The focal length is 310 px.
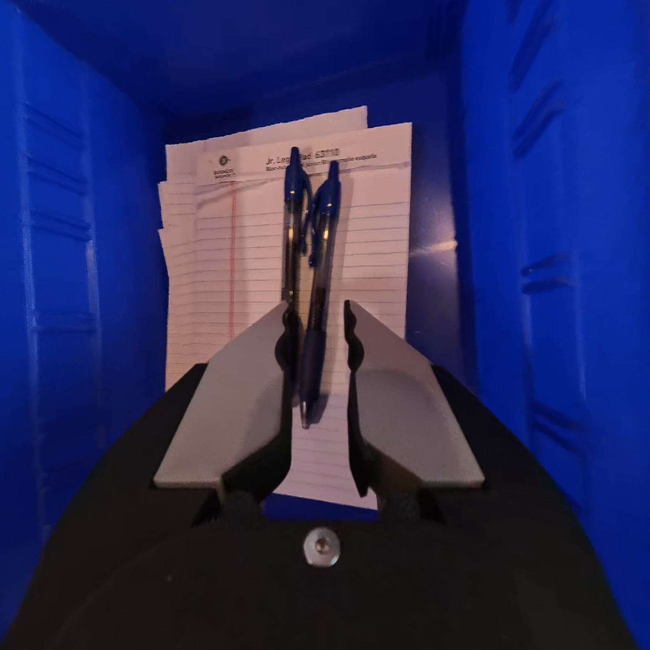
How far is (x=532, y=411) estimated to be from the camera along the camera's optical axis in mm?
109

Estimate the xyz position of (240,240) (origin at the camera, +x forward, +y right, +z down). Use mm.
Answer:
(186, -51, -50)

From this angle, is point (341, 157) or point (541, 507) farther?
point (341, 157)

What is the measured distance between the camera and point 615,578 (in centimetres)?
7.8

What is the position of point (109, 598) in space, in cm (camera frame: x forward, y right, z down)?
(4.2, -3.1, 3.9)

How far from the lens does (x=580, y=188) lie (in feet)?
0.267

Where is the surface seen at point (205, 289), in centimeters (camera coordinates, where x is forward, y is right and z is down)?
(19.3, -7.5, -2.1)

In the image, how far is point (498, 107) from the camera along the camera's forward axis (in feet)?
0.402

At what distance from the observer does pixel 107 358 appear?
162mm

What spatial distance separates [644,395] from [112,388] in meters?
0.206

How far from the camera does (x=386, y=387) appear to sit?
86 mm

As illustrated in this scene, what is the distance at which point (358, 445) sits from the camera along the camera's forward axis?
7.1 cm

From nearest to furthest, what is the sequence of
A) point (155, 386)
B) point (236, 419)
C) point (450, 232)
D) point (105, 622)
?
point (105, 622) < point (236, 419) < point (450, 232) < point (155, 386)

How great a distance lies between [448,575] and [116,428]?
0.177 m

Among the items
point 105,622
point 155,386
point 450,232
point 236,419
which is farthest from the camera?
point 155,386

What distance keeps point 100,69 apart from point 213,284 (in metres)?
0.125

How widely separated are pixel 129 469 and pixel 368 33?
0.205 metres

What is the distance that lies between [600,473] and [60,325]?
20.7 cm

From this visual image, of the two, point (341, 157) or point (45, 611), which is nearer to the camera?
point (45, 611)

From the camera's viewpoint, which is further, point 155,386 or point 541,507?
point 155,386

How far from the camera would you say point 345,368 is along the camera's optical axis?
6.79 inches

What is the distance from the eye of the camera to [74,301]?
149 mm
